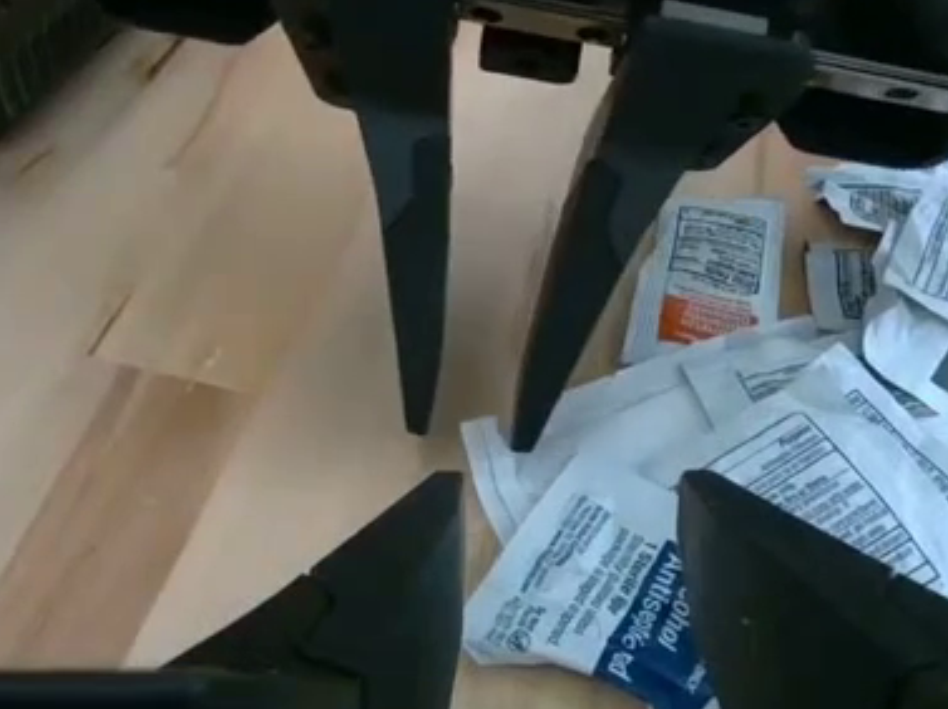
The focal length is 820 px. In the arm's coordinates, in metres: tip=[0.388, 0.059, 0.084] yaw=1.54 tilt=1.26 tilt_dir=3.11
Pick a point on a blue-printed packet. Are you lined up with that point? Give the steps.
Blue-printed packet: pixel (599, 604)
Where the gripper would land, going straight down: (563, 645)
Gap right in the image ≈ 0.006 m
Gap up in the image ≈ 0.007 m
Image right, in the arm's axes = (cos(yaw), sin(yaw)) = (cos(1.54), sin(1.54)) = (0.031, 1.000)
Image up, in the arm's axes = (-sin(yaw), cos(yaw)) = (-1.000, 0.031)
Move = gap right × image right + gap up × image up = 0.006 × (0.031, 1.000) + 0.007 × (-1.000, 0.031) = (-0.007, 0.006) m
Target = tip + move = (0.388, 0.059) + (-0.007, 0.006) = (0.381, 0.065) m
Distance to move = √((-0.007)² + 0.006²) = 0.009 m
Lined up (within 0.02 m)? 0.009 < 0.02, so yes
